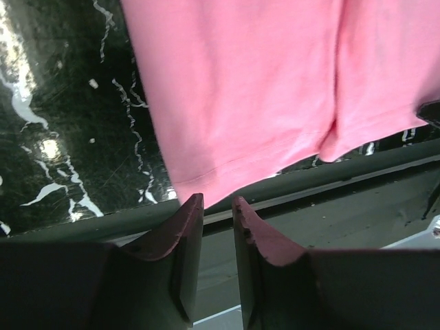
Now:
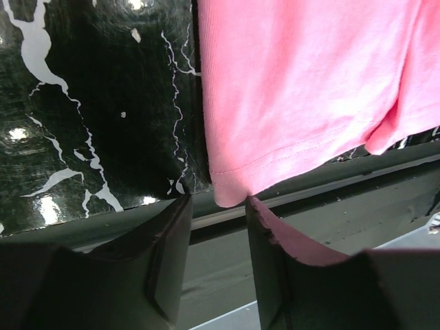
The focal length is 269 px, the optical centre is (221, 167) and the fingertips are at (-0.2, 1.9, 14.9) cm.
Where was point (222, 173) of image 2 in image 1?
[180, 183]
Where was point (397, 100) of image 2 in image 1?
[335, 113]
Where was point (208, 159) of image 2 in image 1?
[167, 172]
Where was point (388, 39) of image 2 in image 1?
[312, 64]
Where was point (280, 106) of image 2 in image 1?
[224, 126]
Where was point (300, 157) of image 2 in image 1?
[253, 167]
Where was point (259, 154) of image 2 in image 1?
[212, 166]
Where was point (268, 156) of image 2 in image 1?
[221, 167]
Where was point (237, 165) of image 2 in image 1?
[192, 176]
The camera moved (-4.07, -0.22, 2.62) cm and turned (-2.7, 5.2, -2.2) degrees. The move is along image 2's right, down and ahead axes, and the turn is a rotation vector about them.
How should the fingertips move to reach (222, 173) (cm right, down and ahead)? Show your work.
Same point in image 1: (180, 183)
Lens distortion: small
With the camera's turn undone = (180, 183) rotated by (2.7, -5.2, 2.2) degrees = (154, 168)
Parallax in x = 154 - 222 = -68 px
Pixels from centre = 154 - 221 = -67 px
Depth = (focal length · move right - pixels from centre · move ahead) / parallax = (269 · (-4.07) - (-67) · 2.62) / (-68) = (-1094.83 - (-175.54)) / (-68) = -919.29 / (-68) = 13.5 cm
Right of the camera = (x - centre x) · depth / focal length = (222 - 221) · 13.5 / 269 = 0.1 cm
Down from the camera = (y - centre y) · depth / focal length = (173 - 167) · 13.5 / 269 = 0.3 cm
From the fingertips = (right, down, depth) - fingertips = (0.1, 0.3, 13.5) - (-0.2, 1.9, 14.9) = (0.3, -1.6, -1.4) cm
Between the fingers? no
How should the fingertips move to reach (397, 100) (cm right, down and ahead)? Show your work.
Same point in image 1: (335, 113)
Lens distortion: small
With the camera's turn undone = (335, 113) rotated by (2.7, -5.2, 2.2) degrees = (310, 106)
Parallax in x = 310 - 397 = -87 px
Pixels from centre = 310 - 221 = 89 px
Depth = (focal length · move right - pixels from centre · move ahead) / parallax = (269 · (-4.07) - 89 · 2.62) / (-87) = (-1094.83 - 233.18) / (-87) = -1328.01 / (-87) = 15.3 cm
Right of the camera ≈ 10.2 cm
Down from the camera ≈ -3.9 cm
From the fingertips = (right, down, depth) - fingertips = (10.2, -3.9, 15.3) - (-0.2, 1.9, 14.9) = (10.4, -5.8, 0.4) cm
Between the fingers? no
